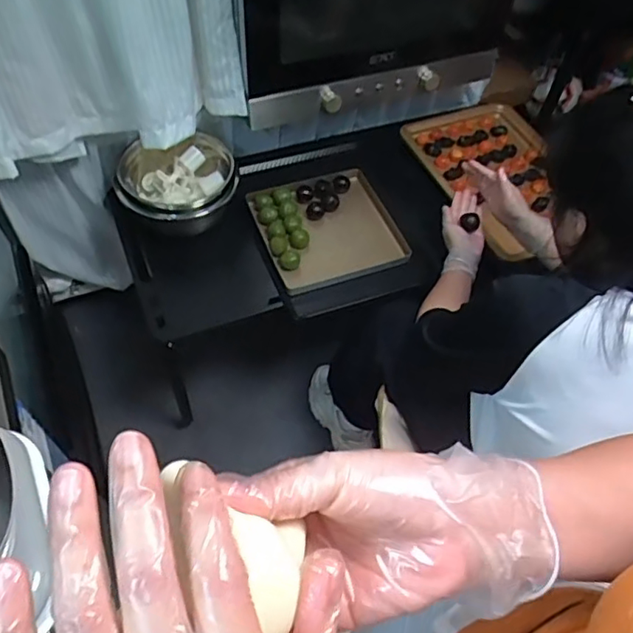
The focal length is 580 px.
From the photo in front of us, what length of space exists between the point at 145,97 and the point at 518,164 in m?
0.937

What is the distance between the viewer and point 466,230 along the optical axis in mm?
1172

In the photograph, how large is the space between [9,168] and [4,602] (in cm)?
109.7

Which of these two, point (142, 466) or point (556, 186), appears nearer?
point (142, 466)

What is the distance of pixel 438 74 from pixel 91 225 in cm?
93.6

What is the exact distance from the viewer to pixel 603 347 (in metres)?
0.725

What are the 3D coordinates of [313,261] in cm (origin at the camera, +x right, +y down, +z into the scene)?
(-0.6, -12.1, 127.2)

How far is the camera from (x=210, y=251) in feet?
4.373

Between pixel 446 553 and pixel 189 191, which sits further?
pixel 189 191

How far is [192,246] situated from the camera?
1.314 m

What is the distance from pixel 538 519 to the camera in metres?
0.255

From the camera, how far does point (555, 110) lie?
2079mm

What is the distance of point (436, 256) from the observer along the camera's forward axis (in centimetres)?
129.4

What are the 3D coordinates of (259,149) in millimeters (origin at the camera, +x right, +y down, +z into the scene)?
(-153, -448, 1552)

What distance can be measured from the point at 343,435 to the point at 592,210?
0.872 m

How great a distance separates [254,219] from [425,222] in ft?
1.308

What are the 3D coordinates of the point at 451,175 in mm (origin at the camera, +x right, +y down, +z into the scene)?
(345, -361, 1485)

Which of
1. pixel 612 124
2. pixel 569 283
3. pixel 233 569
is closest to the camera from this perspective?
pixel 233 569

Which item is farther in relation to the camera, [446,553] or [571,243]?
[571,243]

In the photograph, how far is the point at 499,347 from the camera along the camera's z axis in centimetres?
82.1

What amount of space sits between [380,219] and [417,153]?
327mm

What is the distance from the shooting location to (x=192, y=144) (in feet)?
4.450

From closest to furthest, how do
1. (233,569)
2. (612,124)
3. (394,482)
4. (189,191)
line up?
(233,569) < (394,482) < (612,124) < (189,191)
